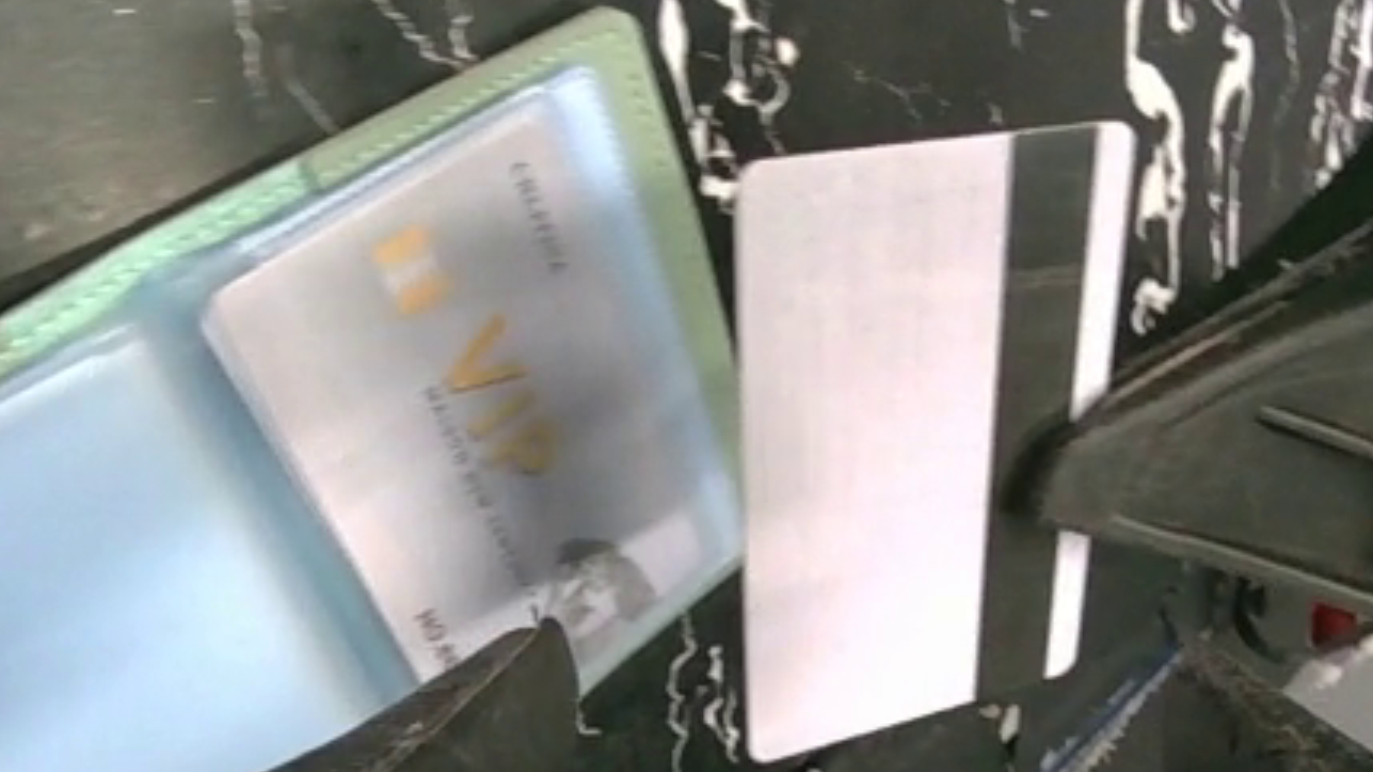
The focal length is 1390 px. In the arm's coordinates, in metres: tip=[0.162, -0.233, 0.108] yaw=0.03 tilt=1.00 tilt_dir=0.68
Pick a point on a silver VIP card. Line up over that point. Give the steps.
Silver VIP card: pixel (446, 337)
Going straight down, the gripper lands at: (408, 479)
Offset right in the image ~ 0.008 m
Offset up in the image ~ 0.019 m
Image right, in the arm's axes = (cos(yaw), sin(yaw)) = (cos(0.03), sin(0.03)) = (1.000, 0.030)
Image up, in the arm's axes = (-sin(yaw), cos(yaw)) = (-0.030, 1.000)
Move = offset right * image right + offset up * image up = 0.008 * (1.000, 0.030) + 0.019 * (-0.030, 1.000) = (0.007, 0.019) m
Goal = tip + move = (0.162, -0.233) + (0.007, 0.019) = (0.169, -0.214) m
Length of the move = sqrt(0.007**2 + 0.019**2) = 0.02025 m
Lined up before the move (within 0.02 m)? 0.02025 >= 0.02, so no
